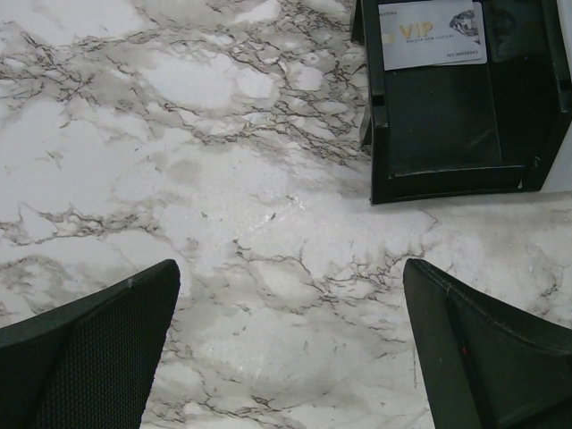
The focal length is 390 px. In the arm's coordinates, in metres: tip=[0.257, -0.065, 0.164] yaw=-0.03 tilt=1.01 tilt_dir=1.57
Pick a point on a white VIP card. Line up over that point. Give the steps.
White VIP card: pixel (433, 35)
Where the gripper would land: (308, 270)
Gap right in the image ≈ 0.101 m
Gap up in the image ≈ 0.188 m
Image right, in the arm's axes = (cos(yaw), sin(yaw)) = (cos(-0.03), sin(-0.03)) = (1.000, -0.030)
Image up, in the arm's axes = (-sin(yaw), cos(yaw)) = (0.030, 1.000)
Move = gap right × image right + gap up × image up = 0.101 × (1.000, -0.030) + 0.188 × (0.030, 1.000) = (0.107, 0.185) m
Target = tip + move = (0.257, -0.065) + (0.107, 0.185) = (0.364, 0.120) m
Distance to move = √(0.107² + 0.185²) = 0.214 m
Already lined up (within 0.02 m)? 0.214 ≥ 0.02, so no
